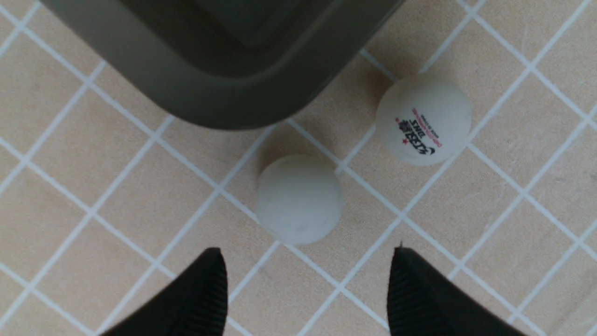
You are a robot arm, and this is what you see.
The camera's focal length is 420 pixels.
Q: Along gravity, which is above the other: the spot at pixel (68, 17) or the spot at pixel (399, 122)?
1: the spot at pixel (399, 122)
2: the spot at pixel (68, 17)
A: 2
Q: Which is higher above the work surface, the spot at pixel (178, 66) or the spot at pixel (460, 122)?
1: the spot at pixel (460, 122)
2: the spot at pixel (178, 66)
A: 2
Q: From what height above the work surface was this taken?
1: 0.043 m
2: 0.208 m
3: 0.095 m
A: 2
